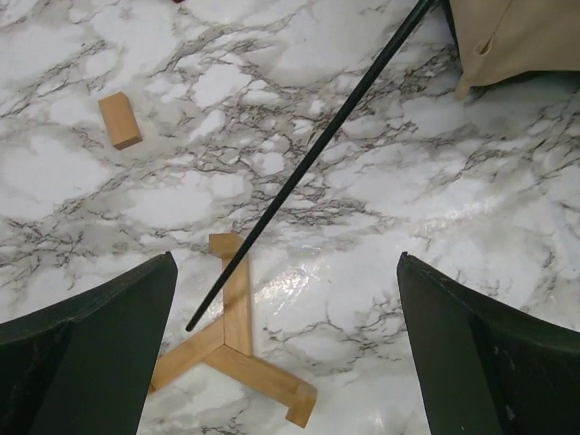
Question: With a barrier placed midway between the small block @ (120,120) and the wooden Y-piece @ (230,342), which side of it in the image, right or left, would the arm reach to grab the wooden Y-piece @ (230,342)?
Answer: Right.

Question: If the small block @ (120,120) started tipping sideways toward the wooden Y-piece @ (230,342), which side of the small block @ (120,120), right or left as the camera sees it, would need a brace?
Answer: Right.

